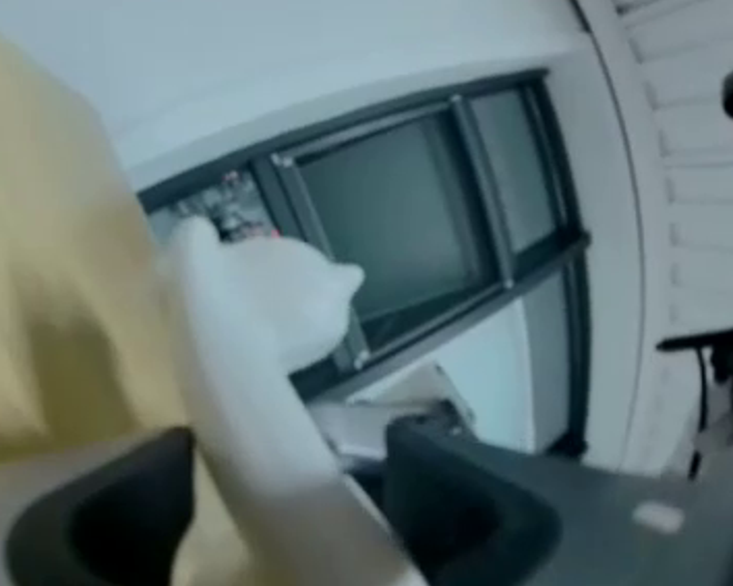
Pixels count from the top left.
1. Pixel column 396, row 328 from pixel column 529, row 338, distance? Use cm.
Estimated: 106.1 centimetres.
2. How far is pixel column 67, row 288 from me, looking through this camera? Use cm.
Roughly 15.5 centimetres.
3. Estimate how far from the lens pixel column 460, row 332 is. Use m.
Roughly 1.374 metres.
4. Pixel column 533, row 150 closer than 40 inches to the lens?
no
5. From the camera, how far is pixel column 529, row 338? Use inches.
Pixel column 529, row 338 sits about 76.1 inches away.
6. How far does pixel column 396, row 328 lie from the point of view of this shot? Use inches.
54.1 inches or so.
